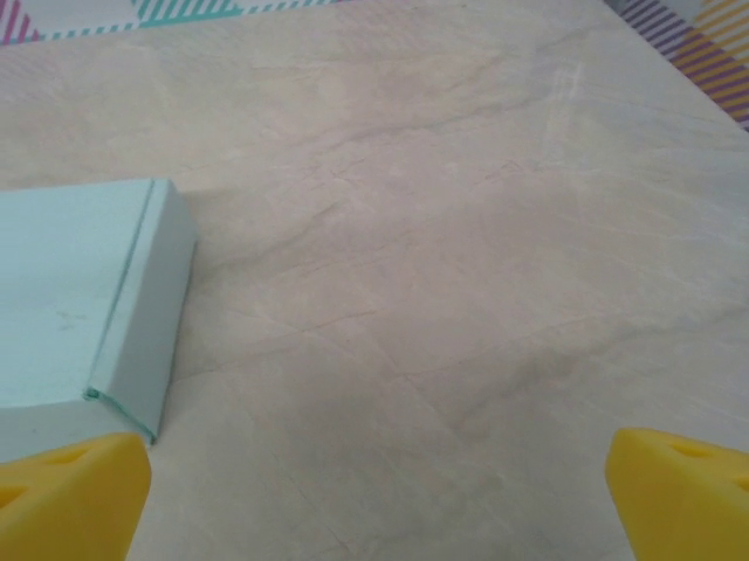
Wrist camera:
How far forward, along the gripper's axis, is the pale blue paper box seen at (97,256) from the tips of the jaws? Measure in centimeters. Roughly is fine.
Still 9cm.
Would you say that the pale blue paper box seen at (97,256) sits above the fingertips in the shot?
Yes.
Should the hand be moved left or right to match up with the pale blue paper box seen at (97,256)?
My answer: left.
